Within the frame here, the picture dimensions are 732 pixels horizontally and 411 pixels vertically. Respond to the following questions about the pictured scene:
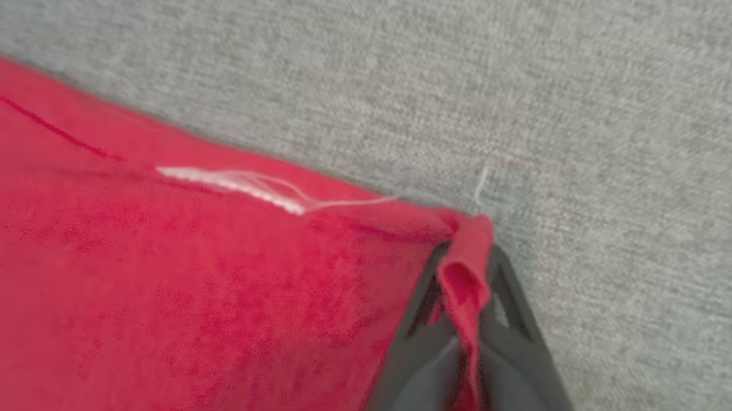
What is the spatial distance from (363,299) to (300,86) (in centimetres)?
4.3

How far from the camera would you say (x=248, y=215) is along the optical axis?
10.4 cm

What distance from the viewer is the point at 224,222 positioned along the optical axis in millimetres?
105

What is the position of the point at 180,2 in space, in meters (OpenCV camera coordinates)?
(-0.037, -0.041, 0.112)

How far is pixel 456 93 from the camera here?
0.333ft

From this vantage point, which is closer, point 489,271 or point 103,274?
point 489,271

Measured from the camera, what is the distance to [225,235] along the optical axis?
0.344 ft

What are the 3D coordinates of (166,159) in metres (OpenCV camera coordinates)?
(-0.037, -0.009, 0.106)

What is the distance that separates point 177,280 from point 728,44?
4.55 inches

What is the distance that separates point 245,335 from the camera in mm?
103

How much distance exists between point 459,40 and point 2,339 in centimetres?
10.6

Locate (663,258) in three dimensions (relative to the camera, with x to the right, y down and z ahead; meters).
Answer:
(0.056, 0.010, 0.093)

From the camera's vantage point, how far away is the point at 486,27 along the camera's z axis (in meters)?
0.102

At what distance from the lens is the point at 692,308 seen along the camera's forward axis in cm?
9.1

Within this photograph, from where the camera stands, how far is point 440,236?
9.8 cm

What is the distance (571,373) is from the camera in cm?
9.5

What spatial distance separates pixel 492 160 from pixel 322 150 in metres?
0.033

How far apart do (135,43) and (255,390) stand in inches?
2.85

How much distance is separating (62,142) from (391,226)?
0.066 m
